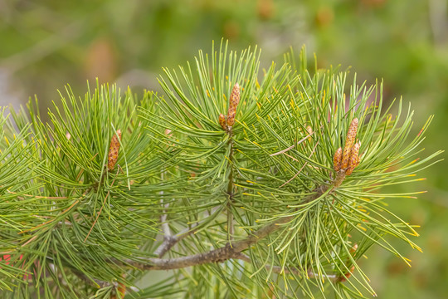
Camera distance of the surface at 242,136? 384 mm
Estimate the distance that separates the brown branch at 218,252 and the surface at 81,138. 87 mm
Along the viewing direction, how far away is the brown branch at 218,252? 393 mm
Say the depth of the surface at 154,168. 382 mm
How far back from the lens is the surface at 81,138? 374 mm
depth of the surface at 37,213 380 mm
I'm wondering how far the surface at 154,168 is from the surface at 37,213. 60 mm
